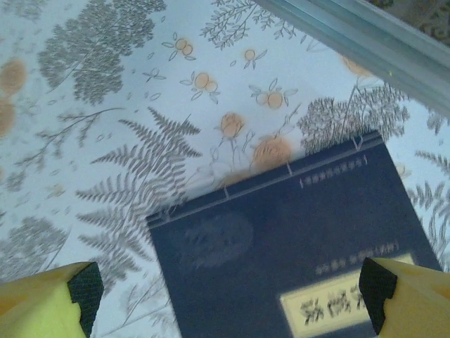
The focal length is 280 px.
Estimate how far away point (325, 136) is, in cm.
20.4
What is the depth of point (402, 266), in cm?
8.2
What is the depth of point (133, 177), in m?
0.226
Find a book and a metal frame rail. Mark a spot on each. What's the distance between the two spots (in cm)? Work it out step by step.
Book: at (280, 239), depth ~ 19.5 cm
Metal frame rail: at (366, 36), depth ~ 20.9 cm
Offset in the image plane ~ 16.7 cm
Depth offset = 20.9 - 19.5 = 1.4 cm
Distance = sqrt(offset in the image plane**2 + depth offset**2) = sqrt(16.7**2 + 1.4**2) = 16.8 cm
